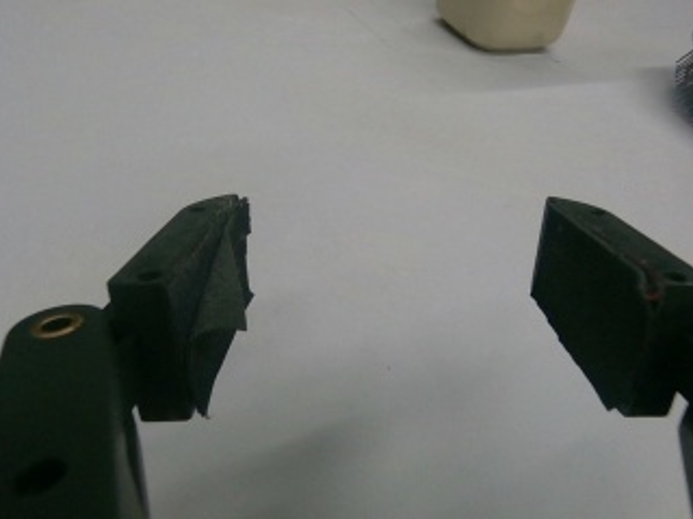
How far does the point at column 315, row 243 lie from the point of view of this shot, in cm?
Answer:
17.8 centimeters from the camera.
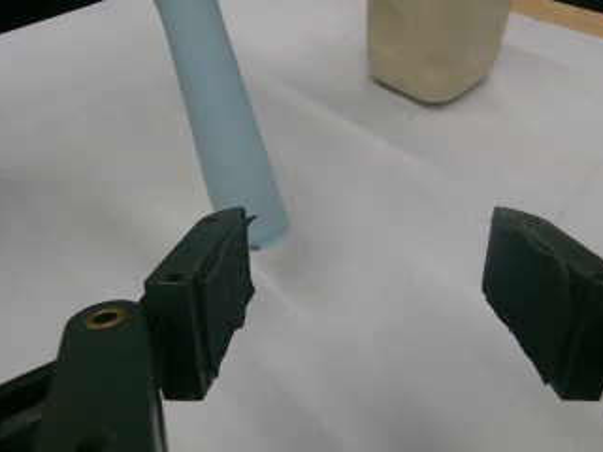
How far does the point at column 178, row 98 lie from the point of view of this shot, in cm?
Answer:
33.0 centimeters from the camera.
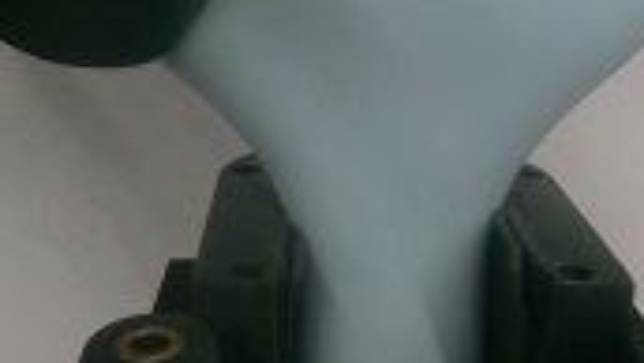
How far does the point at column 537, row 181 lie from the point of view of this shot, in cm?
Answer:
9.9 centimeters from the camera.
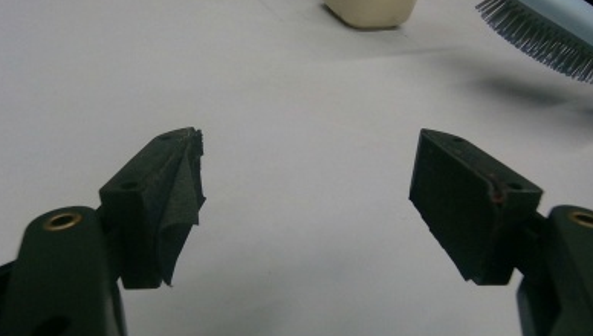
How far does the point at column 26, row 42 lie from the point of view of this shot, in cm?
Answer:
22.9 centimeters from the camera.
